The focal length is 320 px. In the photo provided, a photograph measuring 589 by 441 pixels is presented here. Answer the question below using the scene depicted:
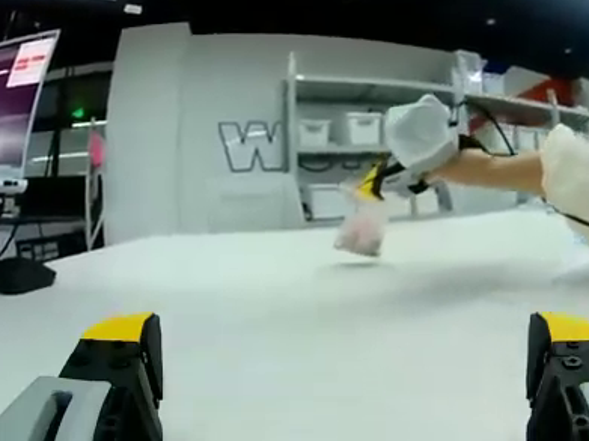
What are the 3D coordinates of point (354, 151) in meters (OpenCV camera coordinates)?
(0.458, -0.529, 2.377)

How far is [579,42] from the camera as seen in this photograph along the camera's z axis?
2.499m

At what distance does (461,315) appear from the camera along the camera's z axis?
0.746ft

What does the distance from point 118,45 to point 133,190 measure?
1.499 meters

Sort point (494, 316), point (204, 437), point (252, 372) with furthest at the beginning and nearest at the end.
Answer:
point (494, 316) → point (252, 372) → point (204, 437)

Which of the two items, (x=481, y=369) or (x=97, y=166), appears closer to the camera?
(x=481, y=369)

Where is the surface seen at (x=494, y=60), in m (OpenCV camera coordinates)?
(2.769, -2.202, 3.421)

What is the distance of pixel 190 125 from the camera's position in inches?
110.40

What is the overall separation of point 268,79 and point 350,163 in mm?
1181

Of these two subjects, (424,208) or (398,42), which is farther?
(398,42)

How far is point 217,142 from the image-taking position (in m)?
2.863

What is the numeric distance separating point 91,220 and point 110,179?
0.407 metres

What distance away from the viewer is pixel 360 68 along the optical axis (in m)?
3.153

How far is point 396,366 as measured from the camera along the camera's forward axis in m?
0.167

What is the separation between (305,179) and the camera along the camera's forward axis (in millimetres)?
3013

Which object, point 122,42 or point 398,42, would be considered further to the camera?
point 398,42

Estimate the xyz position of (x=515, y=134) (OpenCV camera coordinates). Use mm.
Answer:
(2362, -875, 2744)

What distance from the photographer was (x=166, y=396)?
0.464ft

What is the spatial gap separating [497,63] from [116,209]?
16.530 ft

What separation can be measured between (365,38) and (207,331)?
3.760 meters

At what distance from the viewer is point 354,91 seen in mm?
2622

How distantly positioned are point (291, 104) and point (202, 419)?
7.744 feet

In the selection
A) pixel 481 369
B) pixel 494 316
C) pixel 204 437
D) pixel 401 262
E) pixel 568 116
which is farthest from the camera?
pixel 568 116
